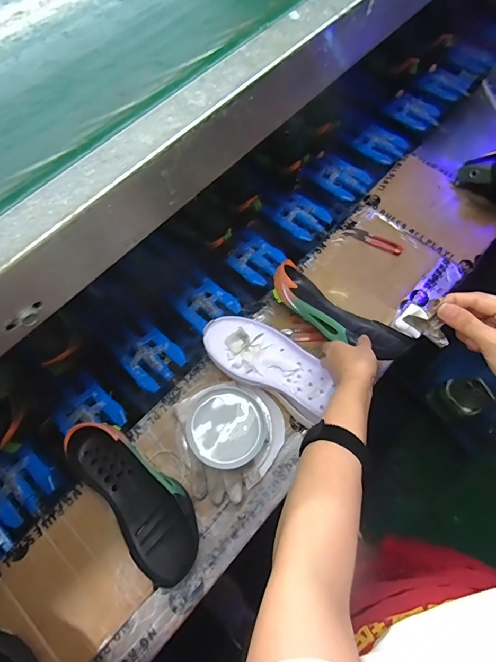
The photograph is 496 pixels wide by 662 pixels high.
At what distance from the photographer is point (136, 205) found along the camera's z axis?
0.329 metres

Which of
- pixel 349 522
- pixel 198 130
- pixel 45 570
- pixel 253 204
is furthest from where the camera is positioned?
pixel 253 204

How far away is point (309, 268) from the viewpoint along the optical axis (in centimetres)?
69.4

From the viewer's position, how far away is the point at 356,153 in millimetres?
855

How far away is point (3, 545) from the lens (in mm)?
743

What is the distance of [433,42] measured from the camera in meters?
0.894

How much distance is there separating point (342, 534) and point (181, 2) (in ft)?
1.705

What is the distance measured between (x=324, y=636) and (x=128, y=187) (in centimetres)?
33.9

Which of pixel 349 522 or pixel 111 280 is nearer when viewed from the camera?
pixel 349 522

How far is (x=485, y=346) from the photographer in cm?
34.9

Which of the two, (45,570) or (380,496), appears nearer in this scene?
(45,570)

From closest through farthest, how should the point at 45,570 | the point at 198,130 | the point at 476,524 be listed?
the point at 198,130 → the point at 45,570 → the point at 476,524

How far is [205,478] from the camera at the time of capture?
549 millimetres

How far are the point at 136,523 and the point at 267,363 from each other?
28.9 centimetres

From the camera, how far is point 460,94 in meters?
0.945

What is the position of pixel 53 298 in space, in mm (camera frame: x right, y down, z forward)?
(-167, -28, 325)

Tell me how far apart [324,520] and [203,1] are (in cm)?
49.8

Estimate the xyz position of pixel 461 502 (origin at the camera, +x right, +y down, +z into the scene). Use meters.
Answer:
(0.687, 0.551, 1.213)

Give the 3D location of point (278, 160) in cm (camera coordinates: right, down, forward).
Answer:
(6.2, -34.4, 76.3)

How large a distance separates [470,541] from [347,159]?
3.905 ft

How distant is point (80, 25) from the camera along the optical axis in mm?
377

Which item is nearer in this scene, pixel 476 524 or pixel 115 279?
pixel 115 279

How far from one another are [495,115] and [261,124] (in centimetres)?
78.9
